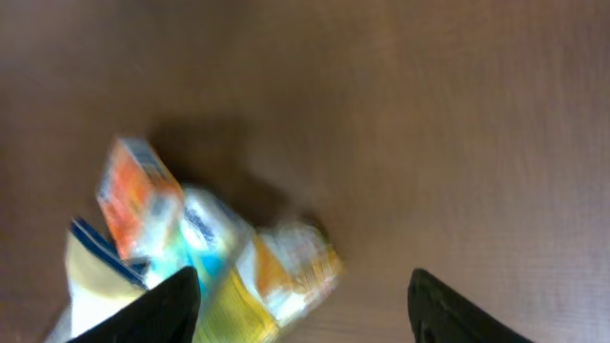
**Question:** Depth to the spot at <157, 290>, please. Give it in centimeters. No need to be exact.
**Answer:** 7 centimeters

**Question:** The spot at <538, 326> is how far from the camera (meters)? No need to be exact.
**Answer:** 0.15 meters

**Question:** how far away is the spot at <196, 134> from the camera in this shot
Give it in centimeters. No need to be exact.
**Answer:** 22 centimeters

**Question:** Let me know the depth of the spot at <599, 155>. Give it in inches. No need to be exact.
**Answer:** 5 inches

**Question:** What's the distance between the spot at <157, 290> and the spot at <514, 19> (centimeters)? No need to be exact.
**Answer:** 18 centimeters

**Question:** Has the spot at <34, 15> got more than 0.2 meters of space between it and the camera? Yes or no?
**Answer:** yes

